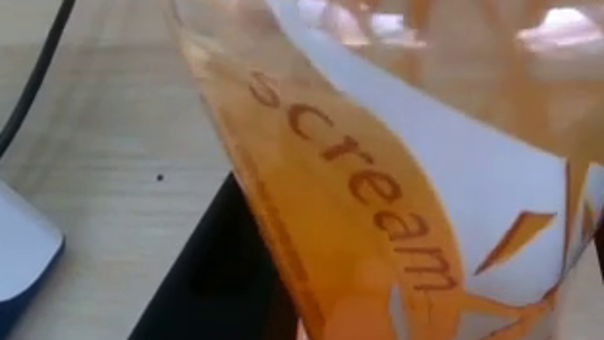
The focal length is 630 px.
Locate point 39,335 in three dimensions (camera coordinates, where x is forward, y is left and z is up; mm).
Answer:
(230, 86, -55)

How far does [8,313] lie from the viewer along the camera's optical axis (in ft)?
0.74

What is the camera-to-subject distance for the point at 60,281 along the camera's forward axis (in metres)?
0.24

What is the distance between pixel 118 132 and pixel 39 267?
0.07m

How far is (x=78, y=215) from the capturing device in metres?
0.26

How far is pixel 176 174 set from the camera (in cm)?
24.9

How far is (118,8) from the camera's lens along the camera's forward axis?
322 millimetres

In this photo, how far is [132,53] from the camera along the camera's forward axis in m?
0.30

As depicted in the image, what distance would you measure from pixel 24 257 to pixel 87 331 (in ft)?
0.11

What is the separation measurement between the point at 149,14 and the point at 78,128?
0.223 ft

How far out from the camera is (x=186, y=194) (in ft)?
0.79

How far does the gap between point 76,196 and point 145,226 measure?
3.8 centimetres

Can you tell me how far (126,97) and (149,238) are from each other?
0.08 metres

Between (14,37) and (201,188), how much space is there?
0.15 m

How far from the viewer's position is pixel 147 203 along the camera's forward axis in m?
0.25

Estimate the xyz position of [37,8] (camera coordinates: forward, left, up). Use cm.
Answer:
(33.3, 13.0, 8.1)

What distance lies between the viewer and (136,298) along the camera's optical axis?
22.5cm

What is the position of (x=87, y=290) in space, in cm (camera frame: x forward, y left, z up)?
(23.5, 7.3, -4.1)
